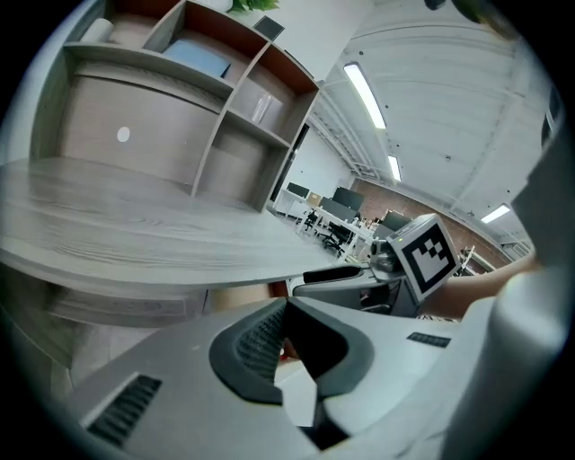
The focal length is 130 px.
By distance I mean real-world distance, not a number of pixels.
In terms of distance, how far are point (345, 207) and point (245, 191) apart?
2123 millimetres

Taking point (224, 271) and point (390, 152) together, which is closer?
point (224, 271)

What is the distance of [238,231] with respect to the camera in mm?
293

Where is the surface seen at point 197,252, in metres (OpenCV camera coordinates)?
(-0.126, 0.037, 0.171)

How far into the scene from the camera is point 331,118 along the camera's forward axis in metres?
2.591

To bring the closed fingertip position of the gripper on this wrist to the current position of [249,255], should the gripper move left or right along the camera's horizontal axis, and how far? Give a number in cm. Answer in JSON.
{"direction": "left", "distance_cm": 7.1}

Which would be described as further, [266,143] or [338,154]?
[338,154]

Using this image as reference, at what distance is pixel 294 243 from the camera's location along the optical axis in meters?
0.374

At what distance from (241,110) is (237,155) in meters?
0.171

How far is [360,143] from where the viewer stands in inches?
115.17

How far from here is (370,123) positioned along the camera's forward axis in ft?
6.842

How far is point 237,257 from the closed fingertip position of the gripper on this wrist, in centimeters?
13.0

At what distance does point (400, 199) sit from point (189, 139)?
16.605ft

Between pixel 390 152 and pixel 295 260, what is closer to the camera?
pixel 295 260

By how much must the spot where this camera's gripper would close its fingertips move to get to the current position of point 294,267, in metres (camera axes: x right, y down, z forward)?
(0.009, 0.026, 0.149)

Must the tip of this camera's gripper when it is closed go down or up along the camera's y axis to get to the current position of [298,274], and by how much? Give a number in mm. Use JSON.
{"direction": "down", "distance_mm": 37}

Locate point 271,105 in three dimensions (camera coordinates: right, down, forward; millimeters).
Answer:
(-56, -488, 435)

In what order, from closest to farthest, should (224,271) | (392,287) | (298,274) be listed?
(392,287)
(224,271)
(298,274)

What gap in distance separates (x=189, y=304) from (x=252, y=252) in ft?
0.495

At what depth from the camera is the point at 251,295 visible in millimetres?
296

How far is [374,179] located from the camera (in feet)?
13.549

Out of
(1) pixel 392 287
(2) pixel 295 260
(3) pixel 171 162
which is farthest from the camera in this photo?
(3) pixel 171 162

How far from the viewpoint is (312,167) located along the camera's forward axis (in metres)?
3.705

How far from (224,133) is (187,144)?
0.135m

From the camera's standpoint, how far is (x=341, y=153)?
3.678 metres

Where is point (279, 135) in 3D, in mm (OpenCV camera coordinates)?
(-24, -384, 503)

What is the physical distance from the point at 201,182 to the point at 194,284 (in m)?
0.447
